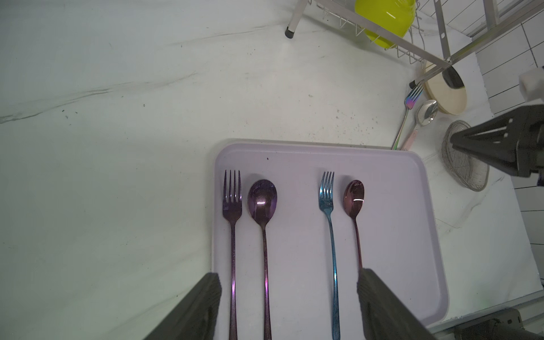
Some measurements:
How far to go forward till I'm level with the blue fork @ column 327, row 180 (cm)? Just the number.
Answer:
19.8
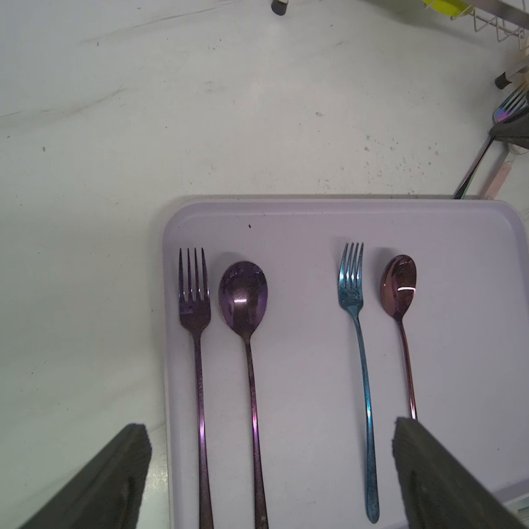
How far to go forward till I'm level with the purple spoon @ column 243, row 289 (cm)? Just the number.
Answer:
13.2
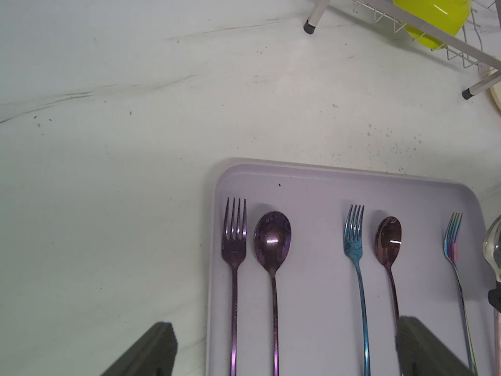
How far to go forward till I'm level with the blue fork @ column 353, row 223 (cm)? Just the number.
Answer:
18.8
